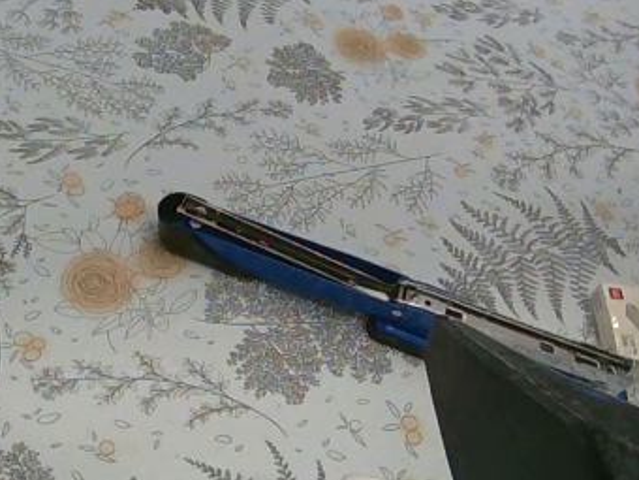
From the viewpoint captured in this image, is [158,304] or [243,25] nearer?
[158,304]

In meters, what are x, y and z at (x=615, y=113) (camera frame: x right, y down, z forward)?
(0.231, -0.099, 0.616)

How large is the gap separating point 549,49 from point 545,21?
0.037m

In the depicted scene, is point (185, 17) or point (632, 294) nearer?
point (632, 294)

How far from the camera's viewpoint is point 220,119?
48.8 cm

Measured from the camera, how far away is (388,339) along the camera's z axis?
428 mm

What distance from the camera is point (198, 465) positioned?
35.8 centimetres

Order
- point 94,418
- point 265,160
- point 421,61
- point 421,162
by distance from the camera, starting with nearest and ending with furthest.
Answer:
point 94,418 → point 265,160 → point 421,162 → point 421,61

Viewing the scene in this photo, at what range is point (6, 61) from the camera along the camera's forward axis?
461 millimetres

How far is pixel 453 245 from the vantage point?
1.604 ft

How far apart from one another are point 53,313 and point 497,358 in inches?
12.09

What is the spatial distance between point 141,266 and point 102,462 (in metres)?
0.113

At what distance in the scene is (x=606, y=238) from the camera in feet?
1.752

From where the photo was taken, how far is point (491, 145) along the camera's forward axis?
0.552 m

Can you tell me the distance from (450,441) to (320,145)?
1.230 ft

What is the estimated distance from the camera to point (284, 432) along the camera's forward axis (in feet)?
1.255

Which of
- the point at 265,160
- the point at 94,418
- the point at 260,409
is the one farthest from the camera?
the point at 265,160

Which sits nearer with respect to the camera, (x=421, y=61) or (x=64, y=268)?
(x=64, y=268)

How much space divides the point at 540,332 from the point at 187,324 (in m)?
0.198

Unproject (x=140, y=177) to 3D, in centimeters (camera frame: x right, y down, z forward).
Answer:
(-11.0, -3.8, 44.3)

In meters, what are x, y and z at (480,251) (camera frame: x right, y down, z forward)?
(0.102, 0.007, 0.493)

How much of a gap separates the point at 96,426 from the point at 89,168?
161mm

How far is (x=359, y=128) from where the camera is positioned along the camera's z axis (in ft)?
1.712
